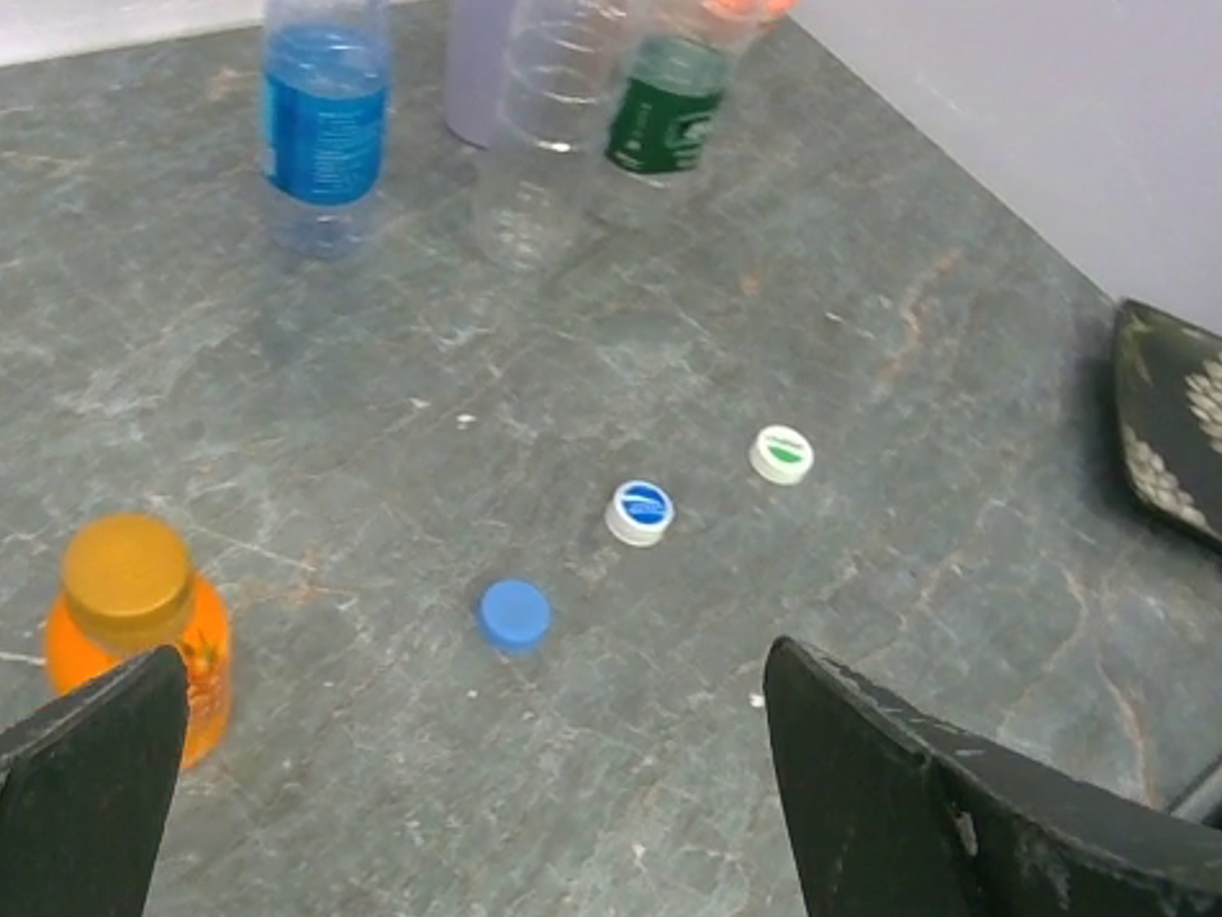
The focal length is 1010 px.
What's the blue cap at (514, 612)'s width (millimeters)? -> ~33mm
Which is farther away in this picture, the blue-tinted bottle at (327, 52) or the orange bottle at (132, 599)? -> the blue-tinted bottle
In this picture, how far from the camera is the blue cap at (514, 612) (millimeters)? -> ~460mm
